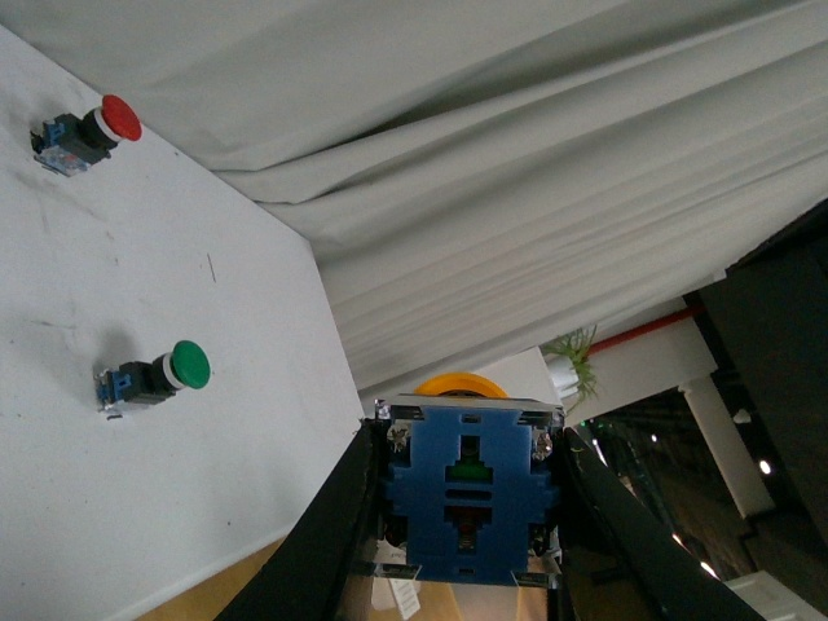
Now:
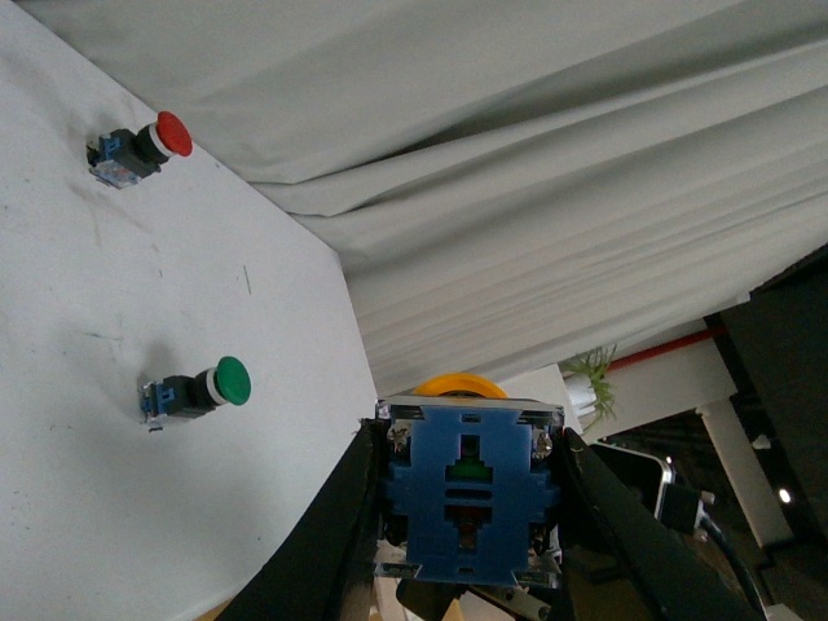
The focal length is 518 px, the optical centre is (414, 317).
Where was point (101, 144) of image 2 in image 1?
[45, 130]
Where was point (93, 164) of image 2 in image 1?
[38, 151]
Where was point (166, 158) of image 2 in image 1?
[114, 143]
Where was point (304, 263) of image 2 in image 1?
[273, 251]
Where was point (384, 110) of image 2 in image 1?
[343, 92]
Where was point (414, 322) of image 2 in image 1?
[391, 309]
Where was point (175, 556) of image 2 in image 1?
[138, 542]
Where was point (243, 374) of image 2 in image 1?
[201, 358]
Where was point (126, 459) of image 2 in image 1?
[82, 447]
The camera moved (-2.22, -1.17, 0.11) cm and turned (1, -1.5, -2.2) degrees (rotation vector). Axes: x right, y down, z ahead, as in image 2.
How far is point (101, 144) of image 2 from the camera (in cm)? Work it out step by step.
Same point in image 1: (45, 130)
Lens distortion: small
With the camera's turn undone = (45, 130) rotated by (-1, 1.5, 2.2) degrees = (74, 130)
Disparity in x = 74 - 101 = -27 px
Pixels from centre = 74 - 414 = -340 px
Depth = (focal length * move right - pixels from centre * move ahead) / disparity = (518 * (-2.22) - (-340) * 0.11) / (-27) = (-1149.96 - (-37.4)) / (-27) = -1112.56 / (-27) = 41.2 cm
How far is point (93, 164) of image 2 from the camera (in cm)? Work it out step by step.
Same point in image 1: (38, 151)
Lens distortion: small
With the camera's turn undone = (38, 151) rotated by (-1, 1.5, 2.2) degrees = (67, 150)
Disparity in x = 67 - 93 = -26 px
Pixels from centre = 67 - 414 = -347 px
Depth = (focal length * move right - pixels from centre * move ahead) / disparity = (518 * (-2.22) - (-347) * 0.11) / (-26) = (-1149.96 - (-38.17)) / (-26) = -1111.79 / (-26) = 42.8 cm
